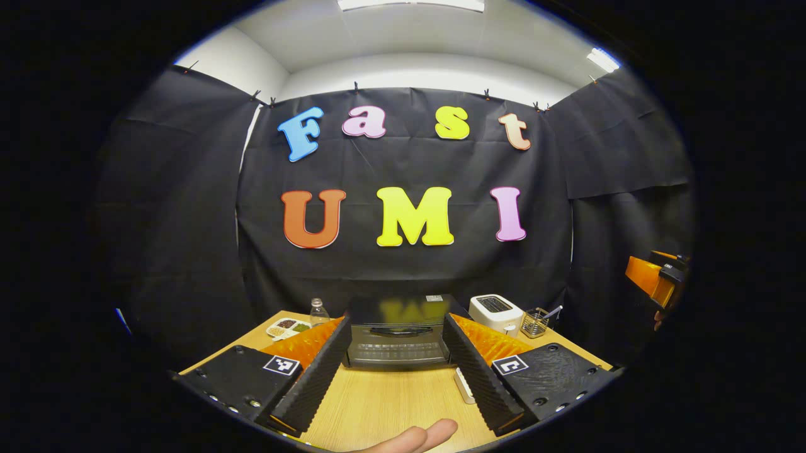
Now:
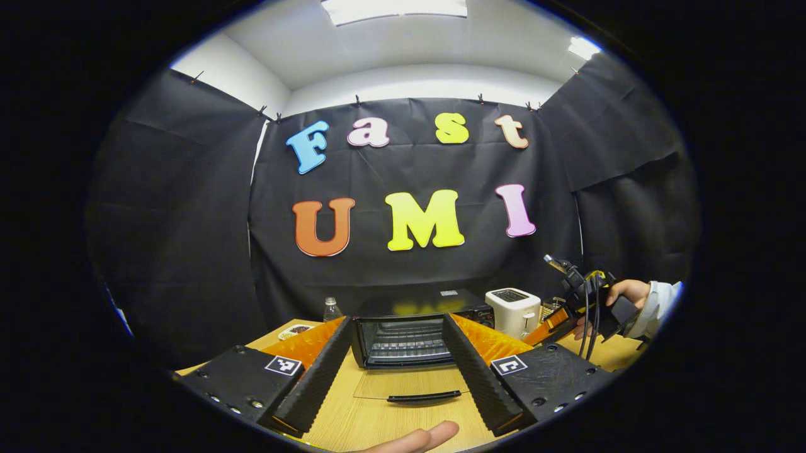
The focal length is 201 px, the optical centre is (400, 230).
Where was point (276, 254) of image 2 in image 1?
[264, 245]
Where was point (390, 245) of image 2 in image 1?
[379, 241]
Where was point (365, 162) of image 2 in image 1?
[359, 152]
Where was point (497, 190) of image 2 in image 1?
[492, 191]
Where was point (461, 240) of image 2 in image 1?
[450, 240]
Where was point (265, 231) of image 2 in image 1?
[253, 221]
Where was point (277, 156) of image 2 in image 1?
[268, 142]
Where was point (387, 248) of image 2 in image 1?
[376, 243]
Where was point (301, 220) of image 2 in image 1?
[290, 210]
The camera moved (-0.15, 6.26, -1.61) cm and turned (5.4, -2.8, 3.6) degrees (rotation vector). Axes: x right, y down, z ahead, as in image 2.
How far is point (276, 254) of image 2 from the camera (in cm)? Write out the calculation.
Match in image 1: (264, 245)
Lens distortion: too large to triangulate
Depth by eye ≈ 81.2 cm
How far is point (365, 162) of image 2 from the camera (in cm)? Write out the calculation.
Match in image 1: (359, 152)
Lens distortion: too large to triangulate
Depth by eye ≈ 92.7 cm
